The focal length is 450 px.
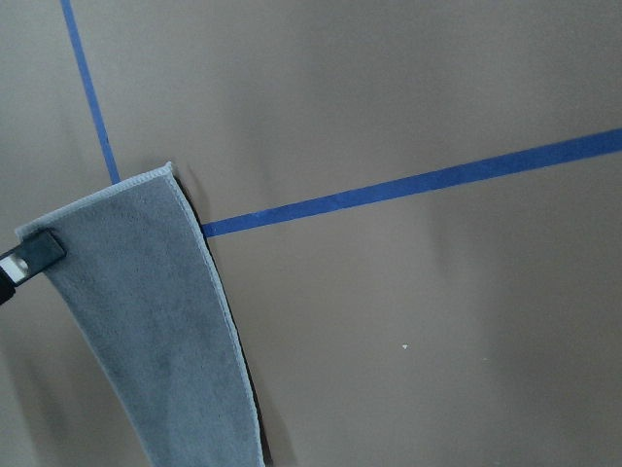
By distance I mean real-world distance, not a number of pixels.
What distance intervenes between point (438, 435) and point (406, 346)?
58 mm

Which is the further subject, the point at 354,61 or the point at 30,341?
the point at 30,341

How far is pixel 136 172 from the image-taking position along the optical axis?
1.128ft

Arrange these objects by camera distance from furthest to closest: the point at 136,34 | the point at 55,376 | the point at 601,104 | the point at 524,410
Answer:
the point at 55,376 > the point at 136,34 > the point at 524,410 > the point at 601,104

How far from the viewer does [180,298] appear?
1.116ft

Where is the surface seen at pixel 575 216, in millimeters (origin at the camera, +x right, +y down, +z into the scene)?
(129, -8, 218)

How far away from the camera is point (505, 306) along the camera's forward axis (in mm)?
241

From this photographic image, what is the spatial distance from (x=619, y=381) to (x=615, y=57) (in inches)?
6.12

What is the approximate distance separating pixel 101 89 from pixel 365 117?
0.217 meters

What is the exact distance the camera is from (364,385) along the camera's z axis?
289 millimetres

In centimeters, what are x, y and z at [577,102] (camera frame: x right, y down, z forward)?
(12.4, -6.0, 20.8)

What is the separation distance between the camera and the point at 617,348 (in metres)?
0.220

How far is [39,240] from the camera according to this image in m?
0.355

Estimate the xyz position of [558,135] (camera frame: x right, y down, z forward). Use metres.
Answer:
(0.118, -0.046, 0.214)

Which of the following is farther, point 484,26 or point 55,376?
point 55,376

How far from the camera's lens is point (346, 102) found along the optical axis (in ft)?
0.850

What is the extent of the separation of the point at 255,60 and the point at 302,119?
4.9 cm

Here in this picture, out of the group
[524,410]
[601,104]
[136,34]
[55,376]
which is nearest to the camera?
[601,104]

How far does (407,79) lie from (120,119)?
0.222m

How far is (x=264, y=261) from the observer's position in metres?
0.306

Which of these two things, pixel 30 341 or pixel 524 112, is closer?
pixel 524 112

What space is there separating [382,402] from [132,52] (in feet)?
0.978

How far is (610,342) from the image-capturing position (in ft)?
0.726
